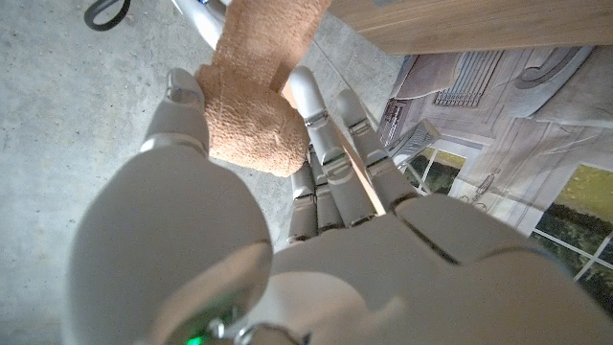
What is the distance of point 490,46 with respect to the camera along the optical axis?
0.52m

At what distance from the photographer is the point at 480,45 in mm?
535

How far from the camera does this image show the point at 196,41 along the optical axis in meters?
0.66

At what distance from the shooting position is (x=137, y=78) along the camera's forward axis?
0.64 meters

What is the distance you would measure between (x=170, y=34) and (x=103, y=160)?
1.409ft

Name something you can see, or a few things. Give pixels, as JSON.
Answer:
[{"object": "roll", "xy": [254, 126]}]

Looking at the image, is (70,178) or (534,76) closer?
(534,76)

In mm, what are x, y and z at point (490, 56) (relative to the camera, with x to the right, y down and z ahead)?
(493, -291, 556)

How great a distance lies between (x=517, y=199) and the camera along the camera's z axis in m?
0.44

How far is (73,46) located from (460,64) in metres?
1.08

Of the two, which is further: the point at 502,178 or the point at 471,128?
the point at 471,128

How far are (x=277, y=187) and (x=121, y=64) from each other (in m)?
0.63

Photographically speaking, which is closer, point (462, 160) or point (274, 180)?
point (462, 160)

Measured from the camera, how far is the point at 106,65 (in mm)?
611

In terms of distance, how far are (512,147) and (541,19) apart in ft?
0.74

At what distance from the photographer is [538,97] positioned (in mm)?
455

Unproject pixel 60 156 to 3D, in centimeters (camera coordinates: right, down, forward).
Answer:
(-74.3, -5.9, 65.8)

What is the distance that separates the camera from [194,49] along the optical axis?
0.66 meters
